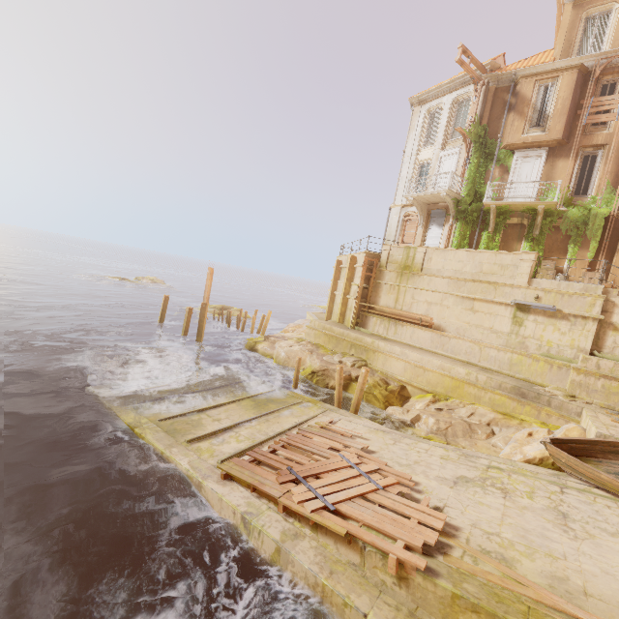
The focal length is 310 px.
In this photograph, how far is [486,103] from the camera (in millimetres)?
20031

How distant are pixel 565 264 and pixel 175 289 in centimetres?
5225

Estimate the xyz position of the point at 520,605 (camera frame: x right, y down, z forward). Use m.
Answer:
(3.25, 4.55, 4.75)

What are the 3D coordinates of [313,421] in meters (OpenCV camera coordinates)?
(0.17, 4.34, 12.02)

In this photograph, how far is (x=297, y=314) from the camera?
53.1 m

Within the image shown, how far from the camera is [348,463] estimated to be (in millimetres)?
8406

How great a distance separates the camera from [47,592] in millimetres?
5594

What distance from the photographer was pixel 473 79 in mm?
19531

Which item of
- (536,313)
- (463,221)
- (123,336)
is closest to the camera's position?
(536,313)

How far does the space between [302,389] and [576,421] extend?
11627 mm

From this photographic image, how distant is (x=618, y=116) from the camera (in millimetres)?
16547

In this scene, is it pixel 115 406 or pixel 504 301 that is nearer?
pixel 115 406

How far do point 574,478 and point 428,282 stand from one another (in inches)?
426

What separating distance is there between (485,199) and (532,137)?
455cm

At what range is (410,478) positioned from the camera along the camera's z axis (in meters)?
8.00

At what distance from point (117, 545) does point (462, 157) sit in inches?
1006

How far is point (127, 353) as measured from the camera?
18.4 m

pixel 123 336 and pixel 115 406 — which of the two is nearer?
pixel 115 406

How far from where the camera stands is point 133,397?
12.0m

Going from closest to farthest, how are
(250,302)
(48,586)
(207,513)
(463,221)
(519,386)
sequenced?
(48,586)
(207,513)
(519,386)
(463,221)
(250,302)

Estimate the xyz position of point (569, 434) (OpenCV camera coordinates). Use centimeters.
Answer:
(824, 397, 982)

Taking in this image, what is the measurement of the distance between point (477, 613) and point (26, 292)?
135 feet

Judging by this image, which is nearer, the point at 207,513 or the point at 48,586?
the point at 48,586
